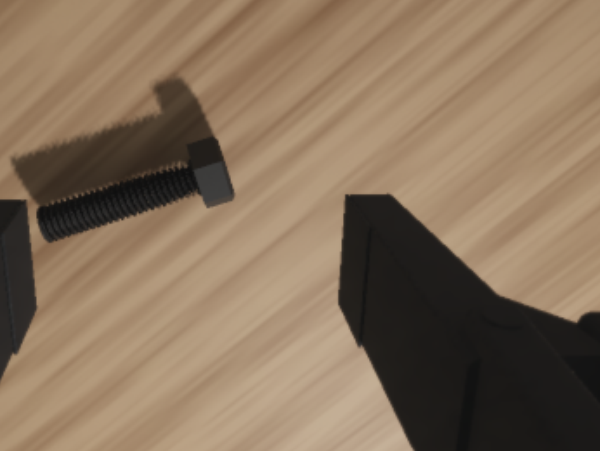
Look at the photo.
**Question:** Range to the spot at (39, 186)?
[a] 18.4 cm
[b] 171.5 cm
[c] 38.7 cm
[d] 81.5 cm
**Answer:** [a] 18.4 cm

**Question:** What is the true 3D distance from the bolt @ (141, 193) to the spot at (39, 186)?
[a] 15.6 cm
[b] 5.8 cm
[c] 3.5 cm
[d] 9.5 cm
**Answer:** [c] 3.5 cm

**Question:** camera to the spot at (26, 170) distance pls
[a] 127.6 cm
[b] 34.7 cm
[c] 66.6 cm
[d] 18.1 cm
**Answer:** [d] 18.1 cm

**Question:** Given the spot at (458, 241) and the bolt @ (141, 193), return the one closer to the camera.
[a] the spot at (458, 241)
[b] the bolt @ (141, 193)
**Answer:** [b] the bolt @ (141, 193)

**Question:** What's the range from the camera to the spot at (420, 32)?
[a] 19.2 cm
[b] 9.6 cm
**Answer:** [a] 19.2 cm

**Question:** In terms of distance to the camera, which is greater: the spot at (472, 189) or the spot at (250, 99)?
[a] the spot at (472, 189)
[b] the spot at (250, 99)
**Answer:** [a] the spot at (472, 189)

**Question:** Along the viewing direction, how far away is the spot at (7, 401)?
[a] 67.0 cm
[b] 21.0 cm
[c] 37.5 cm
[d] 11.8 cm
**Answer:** [b] 21.0 cm

